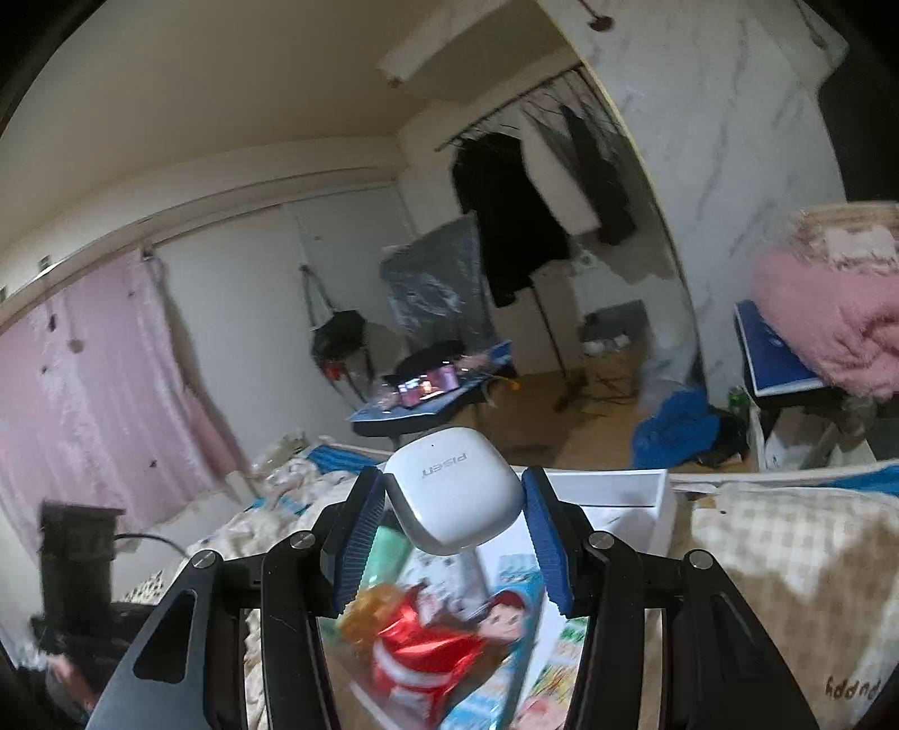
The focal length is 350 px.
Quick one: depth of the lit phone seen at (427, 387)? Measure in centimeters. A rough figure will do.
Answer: 92 centimeters.
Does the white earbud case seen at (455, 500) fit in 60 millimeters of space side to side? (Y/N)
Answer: Y.
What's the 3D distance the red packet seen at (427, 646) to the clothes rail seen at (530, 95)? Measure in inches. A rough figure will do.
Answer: 67 inches.
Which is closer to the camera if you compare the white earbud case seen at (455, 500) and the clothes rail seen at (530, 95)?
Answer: The white earbud case.
